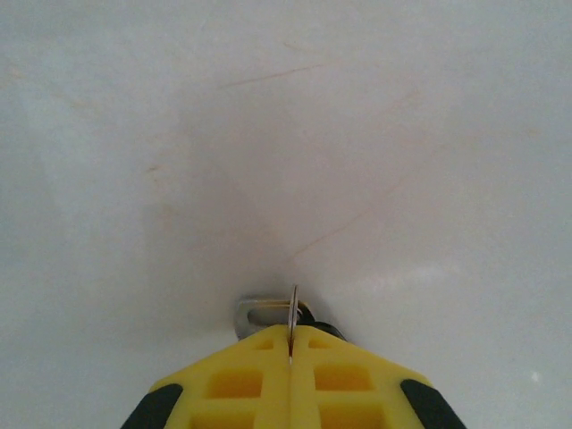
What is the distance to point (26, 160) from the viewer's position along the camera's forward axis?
8.5cm

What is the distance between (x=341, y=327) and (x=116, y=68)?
95 millimetres

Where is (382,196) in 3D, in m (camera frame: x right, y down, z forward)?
(0.027, -0.005, 0.101)

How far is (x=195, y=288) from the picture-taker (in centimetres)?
10.0

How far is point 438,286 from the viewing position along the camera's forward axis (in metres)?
0.111

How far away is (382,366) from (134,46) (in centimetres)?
9.0

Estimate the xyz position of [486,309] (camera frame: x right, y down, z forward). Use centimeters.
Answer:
(6.7, 3.2, 11.6)

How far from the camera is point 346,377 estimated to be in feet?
0.236

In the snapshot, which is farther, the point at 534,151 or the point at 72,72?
the point at 534,151

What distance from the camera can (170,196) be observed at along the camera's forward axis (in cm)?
9.2

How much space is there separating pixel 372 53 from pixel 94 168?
3.02 inches

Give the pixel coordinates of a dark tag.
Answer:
(332, 330)

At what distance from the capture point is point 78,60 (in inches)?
3.20

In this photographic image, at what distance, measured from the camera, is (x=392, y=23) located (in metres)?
0.089

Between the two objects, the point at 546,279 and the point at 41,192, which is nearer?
the point at 41,192

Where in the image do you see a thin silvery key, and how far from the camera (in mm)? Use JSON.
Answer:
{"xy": [292, 310], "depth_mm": 97}

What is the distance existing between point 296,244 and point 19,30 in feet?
0.273

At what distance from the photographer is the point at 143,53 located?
83 millimetres
